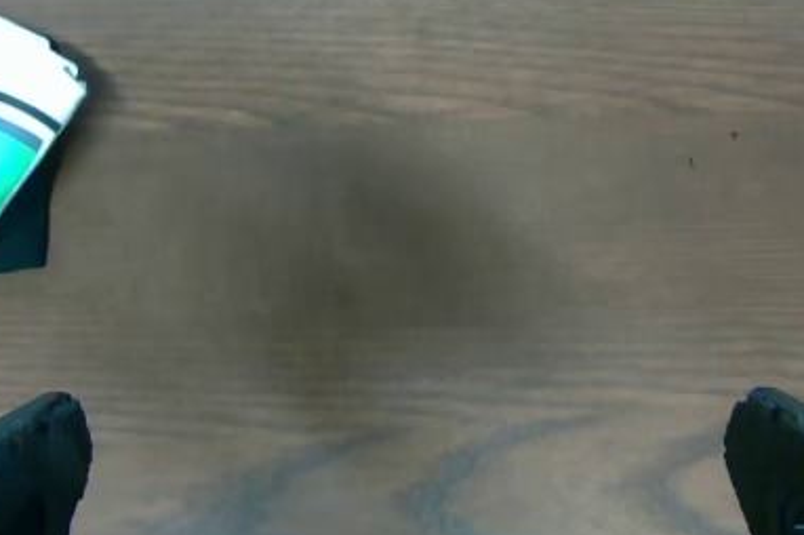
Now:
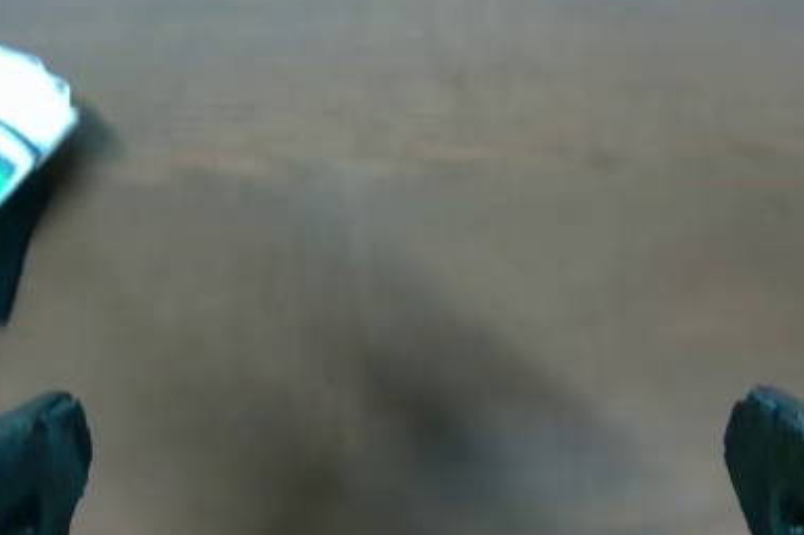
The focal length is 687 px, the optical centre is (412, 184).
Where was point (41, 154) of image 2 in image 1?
[60, 126]
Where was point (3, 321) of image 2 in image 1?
[42, 264]
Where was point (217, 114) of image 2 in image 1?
[203, 64]
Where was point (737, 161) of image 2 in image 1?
[658, 115]
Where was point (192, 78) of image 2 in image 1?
[177, 25]
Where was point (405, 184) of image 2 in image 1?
[372, 136]
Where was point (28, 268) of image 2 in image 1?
[54, 216]
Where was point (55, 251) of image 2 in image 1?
[75, 200]
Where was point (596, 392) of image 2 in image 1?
[521, 319]
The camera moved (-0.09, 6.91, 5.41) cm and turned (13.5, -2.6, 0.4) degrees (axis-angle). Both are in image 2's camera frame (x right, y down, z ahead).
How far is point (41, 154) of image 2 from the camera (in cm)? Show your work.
Match in image 1: (60, 126)
Lens distortion: small
With the camera's turn undone = (60, 126) rotated by (-13.5, 2.6, -0.4) degrees = (96, 291)
Disparity in y = 291 - 154 = 137 px
Pixels from centre = 291 - 184 = 107 px
Depth = (focal length * move down - pixels from centre * move ahead) / disparity = (687 * 6.91 - 107 * 5.41) / 137 = (4747.17 - 578.87) / 137 = 4168.3 / 137 = 30.4 cm
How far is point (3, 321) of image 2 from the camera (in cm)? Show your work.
Match in image 1: (42, 264)
Lens distortion: small
With the camera's turn undone = (42, 264) rotated by (-13.5, 2.6, -0.4) degrees = (63, 435)
Disparity in y = 435 - 321 = 114 px
Pixels from centre = 435 - 184 = 251 px
Depth = (focal length * move down - pixels from centre * move ahead) / disparity = (687 * 6.91 - 251 * 5.41) / 114 = (4747.17 - 1357.91) / 114 = 3389.26 / 114 = 29.7 cm
